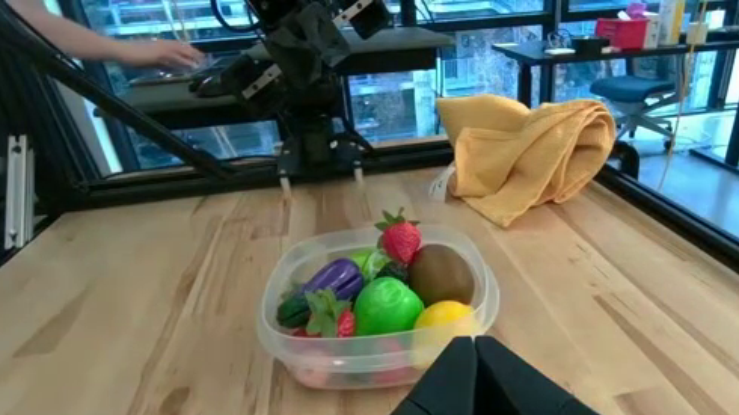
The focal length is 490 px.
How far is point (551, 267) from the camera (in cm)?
46.2
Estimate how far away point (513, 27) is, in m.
3.735
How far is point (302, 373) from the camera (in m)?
0.322
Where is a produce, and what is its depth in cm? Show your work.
Position in the image: (379, 292)
Opposite edges: (353, 308), (422, 303)
Size in pixels = √((422 − 353)² + (308 − 303)²) = 69 px
Physical size ≈ 4.9 cm
Depth = focal length × physical size / size in pixels = 490 × 4.9 / 69 = 34.8 cm
